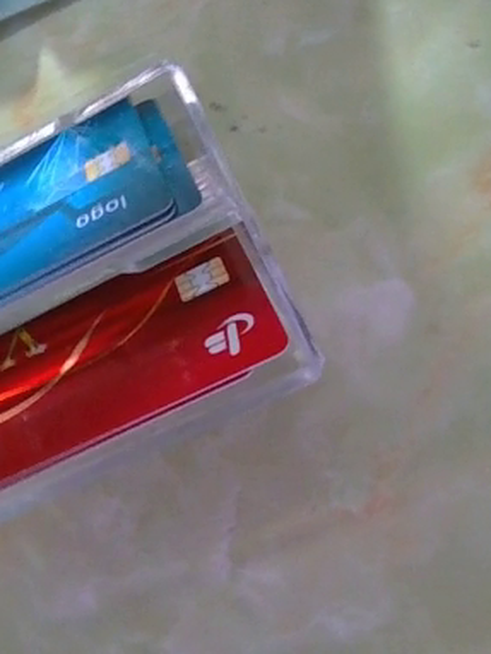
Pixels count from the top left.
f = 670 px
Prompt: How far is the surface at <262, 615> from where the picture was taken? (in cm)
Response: 18.8 centimeters

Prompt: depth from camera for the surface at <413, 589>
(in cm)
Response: 18.8 centimeters

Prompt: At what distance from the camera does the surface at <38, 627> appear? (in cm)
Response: 18.7 centimeters

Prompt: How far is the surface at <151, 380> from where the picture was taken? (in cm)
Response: 12.6 centimeters

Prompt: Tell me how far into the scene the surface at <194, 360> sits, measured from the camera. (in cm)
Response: 12.7 centimeters

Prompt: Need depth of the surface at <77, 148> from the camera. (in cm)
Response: 15.8 centimeters

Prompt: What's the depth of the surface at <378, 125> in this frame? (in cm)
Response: 17.9 centimeters

